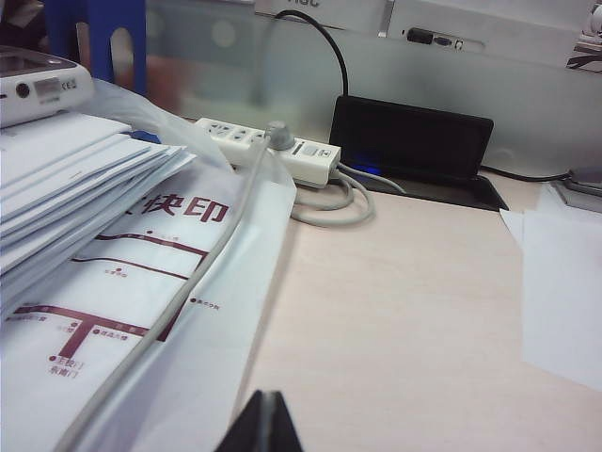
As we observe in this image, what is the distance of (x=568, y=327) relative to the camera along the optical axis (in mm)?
380

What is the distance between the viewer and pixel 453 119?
612 mm

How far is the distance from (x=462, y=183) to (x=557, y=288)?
24.8 cm

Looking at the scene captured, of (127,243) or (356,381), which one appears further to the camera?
(127,243)

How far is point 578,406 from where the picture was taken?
1.005 feet

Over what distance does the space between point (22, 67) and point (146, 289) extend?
0.826ft

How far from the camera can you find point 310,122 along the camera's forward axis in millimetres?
673

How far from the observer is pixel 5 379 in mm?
229

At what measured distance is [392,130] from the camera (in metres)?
0.624

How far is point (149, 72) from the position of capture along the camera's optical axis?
0.651m

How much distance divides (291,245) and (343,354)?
0.141 metres

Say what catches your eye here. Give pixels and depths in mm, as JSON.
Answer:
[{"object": "black box", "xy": [408, 142], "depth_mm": 631}, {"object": "power strip", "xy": [273, 148], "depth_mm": 524}]

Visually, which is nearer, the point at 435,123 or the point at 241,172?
the point at 241,172

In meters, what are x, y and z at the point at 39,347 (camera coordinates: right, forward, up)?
(-0.156, 0.248, -0.070)

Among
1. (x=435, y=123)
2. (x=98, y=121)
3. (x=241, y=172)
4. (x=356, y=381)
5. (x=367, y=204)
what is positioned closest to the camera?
(x=356, y=381)

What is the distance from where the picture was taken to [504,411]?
29.3cm

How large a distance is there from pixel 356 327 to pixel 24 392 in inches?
8.68

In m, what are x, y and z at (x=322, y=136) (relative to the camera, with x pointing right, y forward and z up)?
(0.021, 0.683, 0.146)
